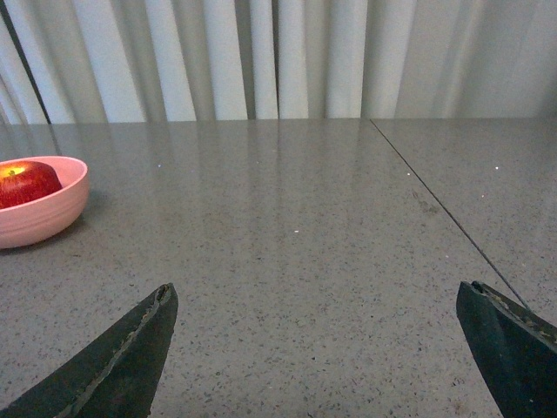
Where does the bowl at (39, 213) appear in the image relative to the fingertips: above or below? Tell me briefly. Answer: In the image, the bowl at (39, 213) is above the fingertips.
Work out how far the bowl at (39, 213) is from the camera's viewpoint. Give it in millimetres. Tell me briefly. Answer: Roughly 310 millimeters from the viewpoint.
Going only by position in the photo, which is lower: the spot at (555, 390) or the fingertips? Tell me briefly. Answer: In the photo, the spot at (555, 390) appears lower than the fingertips.
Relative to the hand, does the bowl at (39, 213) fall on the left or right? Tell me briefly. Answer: Left, I think.
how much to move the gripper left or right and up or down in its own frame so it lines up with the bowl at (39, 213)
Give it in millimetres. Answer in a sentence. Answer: Move 224 millimeters left and 86 millimeters down.
